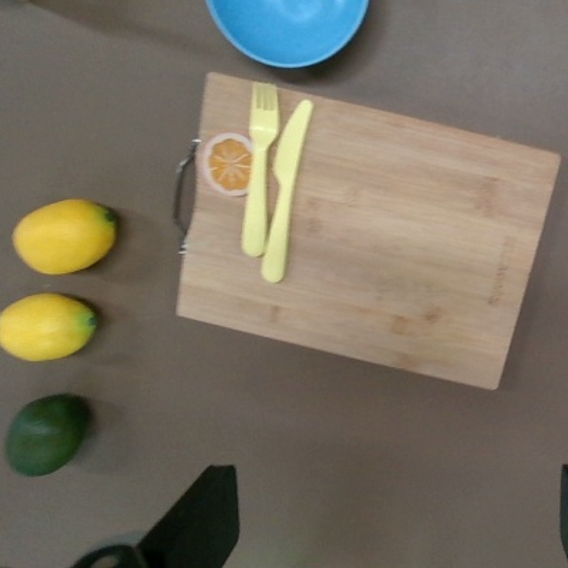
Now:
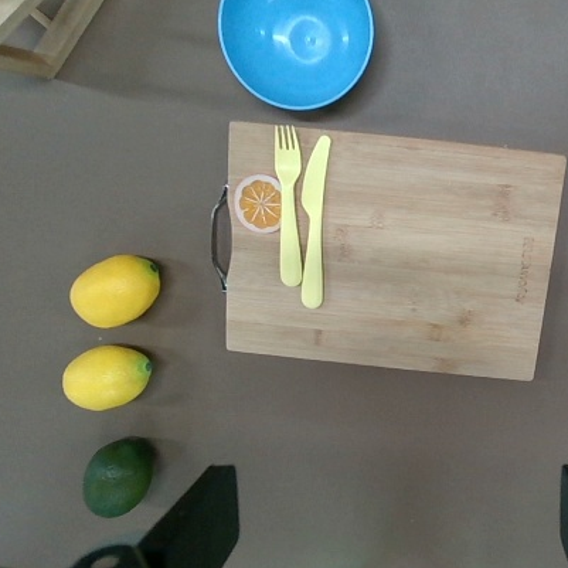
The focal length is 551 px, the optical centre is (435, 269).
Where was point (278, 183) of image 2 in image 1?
[251, 144]
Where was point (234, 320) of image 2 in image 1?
[188, 285]
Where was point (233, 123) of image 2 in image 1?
[210, 74]
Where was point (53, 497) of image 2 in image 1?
out of view
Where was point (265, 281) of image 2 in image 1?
[226, 247]
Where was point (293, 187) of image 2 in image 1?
[267, 151]
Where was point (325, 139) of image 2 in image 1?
[306, 104]
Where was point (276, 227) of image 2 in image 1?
[244, 191]
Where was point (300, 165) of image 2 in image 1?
[277, 128]
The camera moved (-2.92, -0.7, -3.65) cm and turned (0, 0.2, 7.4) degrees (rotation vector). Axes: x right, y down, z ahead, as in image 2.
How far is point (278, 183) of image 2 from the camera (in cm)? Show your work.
In image 1: (251, 144)
Lens distortion: small
Corrected for the turn = (251, 144) rotated by (0, -0.2, -7.4) degrees = (234, 169)
Shift in x = 234 - 278 = -44 px
Pixels from centre = 234 - 435 = -201 px
Depth = (focal length * move right - pixels from centre * move ahead) / shift = (551 * (-2.92) - (-201) * (-3.65)) / (-44) = (-1608.92 - 733.65) / (-44) = -2342.57 / (-44) = 53.2 cm
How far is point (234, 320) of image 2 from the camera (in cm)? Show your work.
In image 1: (188, 285)
Lens distortion: small
Corrected for the turn = (188, 285) rotated by (0, -0.2, -7.4) degrees = (190, 317)
Shift in x = 190 - 234 = -44 px
Pixels from centre = 190 - 435 = -245 px
Depth = (focal length * move right - pixels from centre * move ahead) / shift = (551 * (-2.92) - (-245) * (-3.65)) / (-44) = (-1608.92 - 894.25) / (-44) = -2503.17 / (-44) = 56.9 cm
